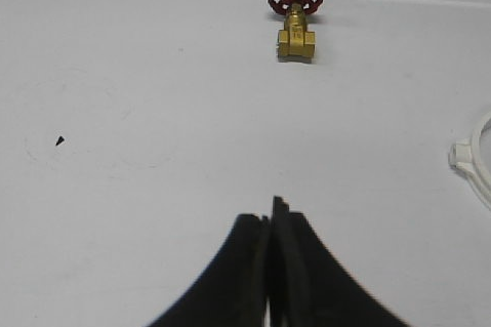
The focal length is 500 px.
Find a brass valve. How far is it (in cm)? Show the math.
Location: (295, 41)
Edge pixels: (279, 30), (310, 30)
Apparent size = 310 - 279 = 31 px
True size ≈ 2.8 cm
Distance = focal length * true size / apparent size = 500 * 2.8 / 31 = 45.2 cm
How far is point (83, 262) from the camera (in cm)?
33.6
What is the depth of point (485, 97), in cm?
45.7
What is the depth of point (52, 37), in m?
0.465
